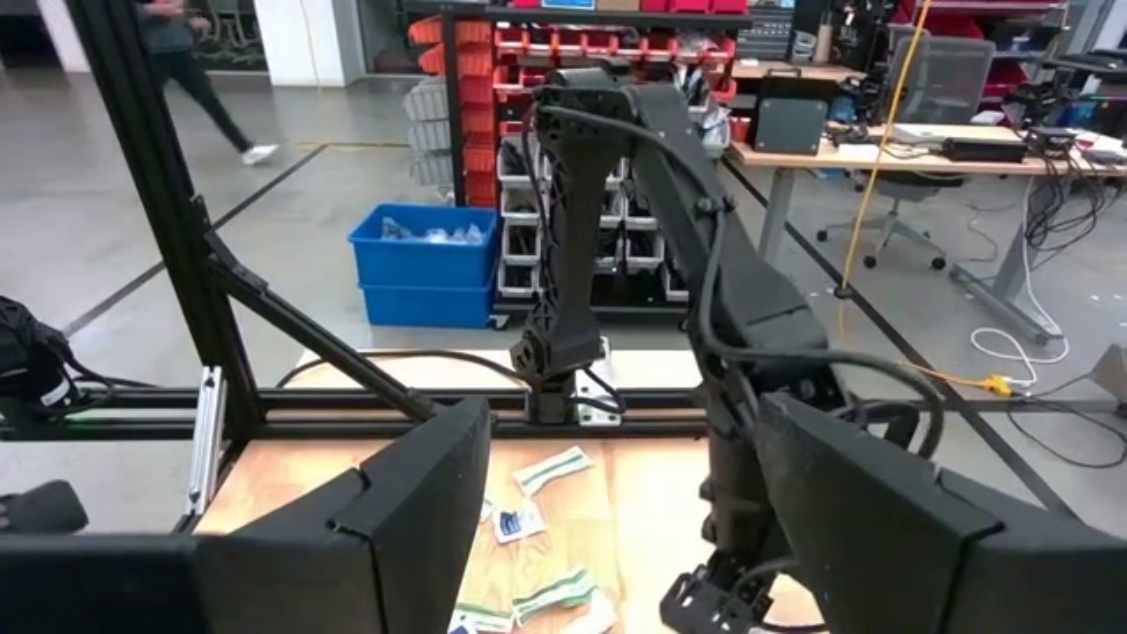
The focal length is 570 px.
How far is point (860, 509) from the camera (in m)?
0.07
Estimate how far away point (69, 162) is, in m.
4.18
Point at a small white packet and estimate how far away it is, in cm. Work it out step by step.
Position in the image: (518, 522)
Edges: (495, 528), (538, 513)
Apparent size = sqrt((538 - 495)**2 + (528 - 513)**2) = 46 px
Real size ~ 4.7 cm
Distance from the camera = focal length * real size / apparent size = 570 * 4.7 / 46 = 58.2 cm
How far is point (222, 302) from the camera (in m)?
0.58
